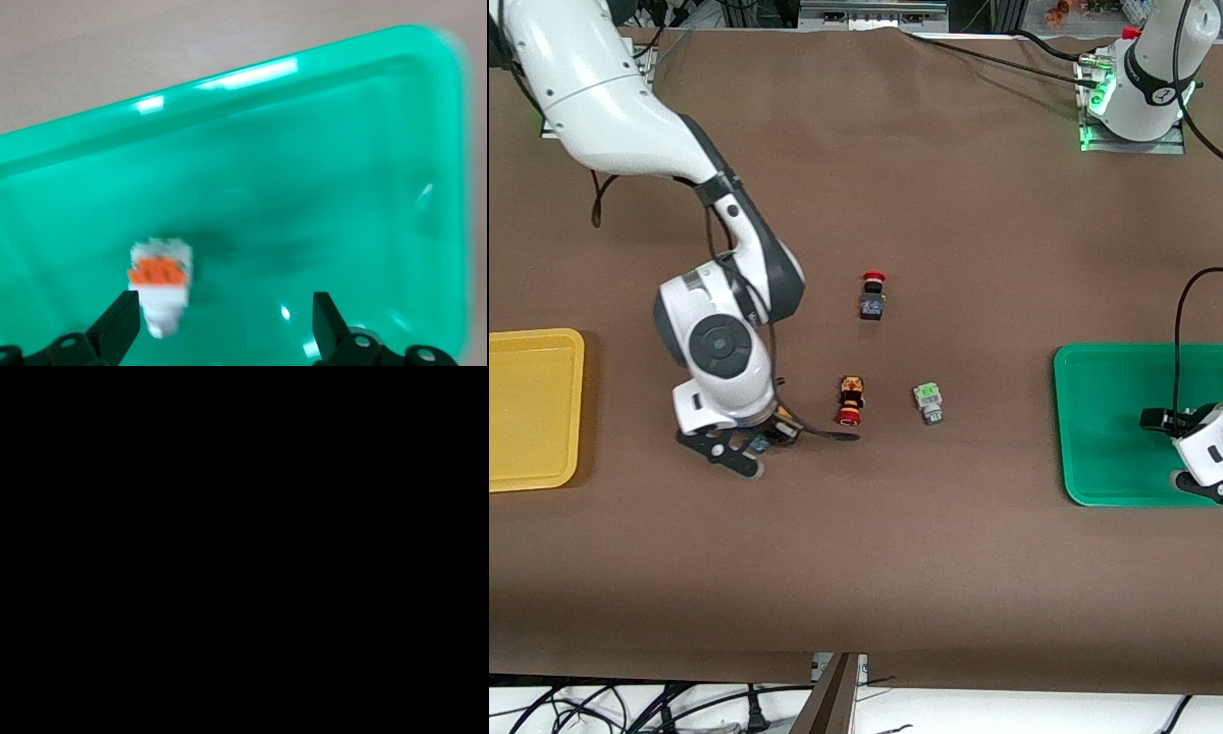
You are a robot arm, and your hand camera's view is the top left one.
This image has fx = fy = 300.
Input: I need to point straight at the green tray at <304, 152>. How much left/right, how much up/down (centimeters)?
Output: Right 5.1 centimetres, up 8.1 centimetres.
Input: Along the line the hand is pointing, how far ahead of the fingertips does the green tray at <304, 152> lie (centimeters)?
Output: 4.6 centimetres.
